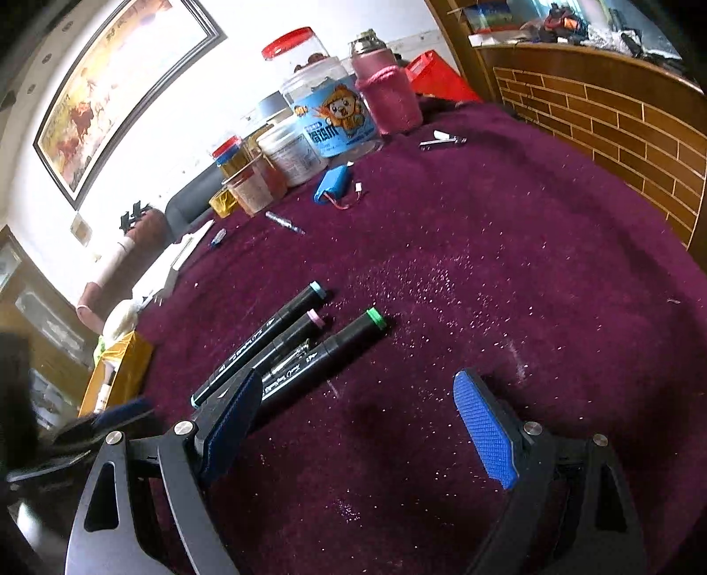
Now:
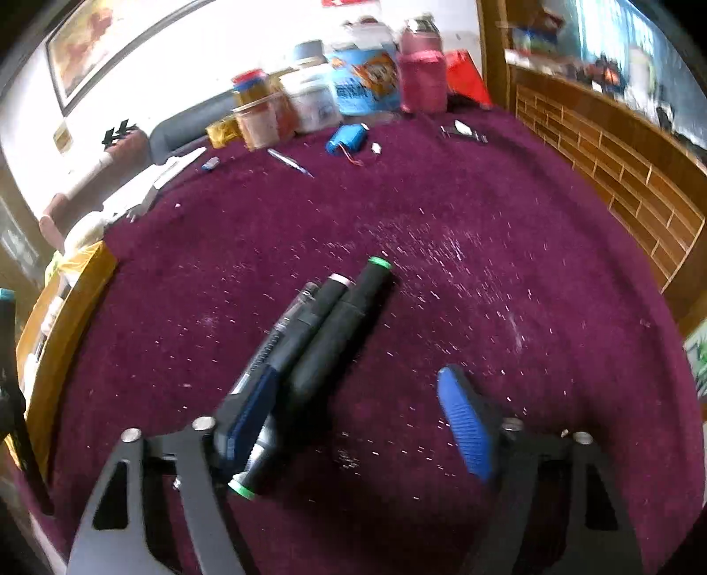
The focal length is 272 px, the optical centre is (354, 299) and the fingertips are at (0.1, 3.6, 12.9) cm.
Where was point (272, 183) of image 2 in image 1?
[272, 248]
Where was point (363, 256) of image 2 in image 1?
[356, 312]
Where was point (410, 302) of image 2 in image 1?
[402, 352]
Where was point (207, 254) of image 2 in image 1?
[224, 330]
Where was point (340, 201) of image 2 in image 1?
[331, 255]
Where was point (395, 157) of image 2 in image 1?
[378, 191]
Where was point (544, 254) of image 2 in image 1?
[541, 255]
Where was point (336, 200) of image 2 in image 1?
[328, 255]
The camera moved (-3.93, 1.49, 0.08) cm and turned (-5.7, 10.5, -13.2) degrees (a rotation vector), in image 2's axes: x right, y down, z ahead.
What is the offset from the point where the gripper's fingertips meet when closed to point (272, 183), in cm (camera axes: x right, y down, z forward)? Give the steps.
In image 1: (272, 248)
Lens distortion: too large to triangulate
Estimated depth: about 28.2 cm
Right of the camera: about -9.4 cm
Down from the camera: about -13.2 cm
From the fingertips = (right, down, depth) - fingertips = (-9.4, -13.2, 28.2) - (0.1, 3.6, 12.9) = (-9.5, -16.8, 15.3) cm
Between the fingers? no
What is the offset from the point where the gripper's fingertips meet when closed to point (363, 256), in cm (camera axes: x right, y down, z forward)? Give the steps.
In image 1: (356, 312)
Lens distortion: small
With the camera's turn undone = (356, 312) rotated by (5.7, -10.5, 13.2) degrees = (306, 279)
Disparity in x = 306 - 363 = -57 px
Pixels from centre = 306 - 354 = -48 px
Depth = (focal length * move right - pixels from centre * move ahead) / disparity = (272 * (-3.93) - (-48) * 0.08) / (-57) = (-1068.96 - (-3.84)) / (-57) = -1065.12 / (-57) = 18.7 cm
Right of the camera = (x - centre x) * depth / focal length = (363 - 354) * 18.7 / 272 = 0.6 cm
Down from the camera = (y - centre y) * depth / focal length = (256 - 299) * 18.7 / 272 = -3.0 cm
From the fingertips = (right, down, depth) - fingertips = (0.6, -3.0, 18.7) - (0.1, 3.6, 12.9) = (0.5, -6.6, 5.8) cm
Between the fingers? no
